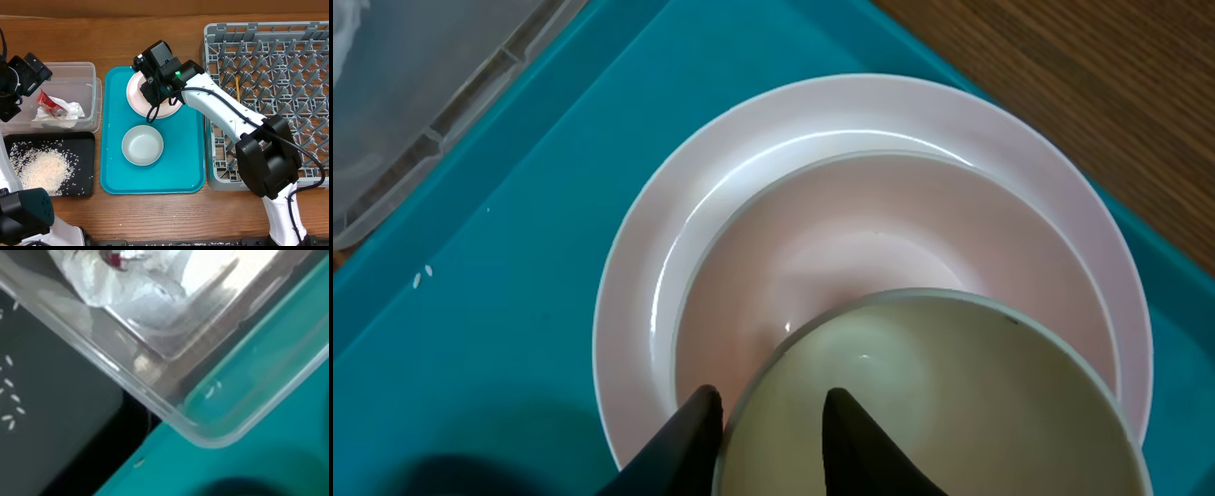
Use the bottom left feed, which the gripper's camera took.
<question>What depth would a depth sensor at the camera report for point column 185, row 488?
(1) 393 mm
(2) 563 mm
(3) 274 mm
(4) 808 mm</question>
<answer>1</answer>
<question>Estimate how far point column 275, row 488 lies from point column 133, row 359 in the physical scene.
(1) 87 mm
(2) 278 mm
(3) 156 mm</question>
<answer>3</answer>
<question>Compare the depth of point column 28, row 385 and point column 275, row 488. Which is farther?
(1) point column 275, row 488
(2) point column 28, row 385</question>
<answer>1</answer>
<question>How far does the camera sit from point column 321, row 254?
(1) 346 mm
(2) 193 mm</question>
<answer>1</answer>
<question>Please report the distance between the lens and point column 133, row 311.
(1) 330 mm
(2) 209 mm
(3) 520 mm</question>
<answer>1</answer>
